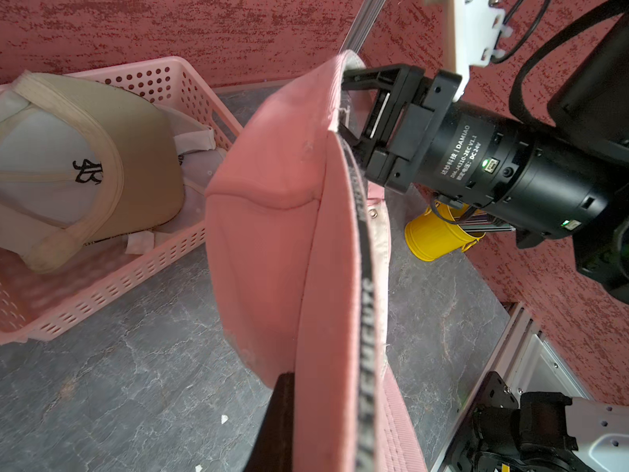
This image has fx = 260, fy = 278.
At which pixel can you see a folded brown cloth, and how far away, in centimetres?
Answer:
No folded brown cloth in view.
Is the gap between the camera and the spot at (210, 76) smaller than 40 cm? (yes/no)
Answer:
No.
Is the spot at (131, 374) farther from the camera than the basket at (172, 65), or is it the other way around?
Answer:
basket at (172, 65)
Tell me the distance from the camera to the tan cap. Report lengths in centimetres. Leave out the unit.
Answer:
35.2
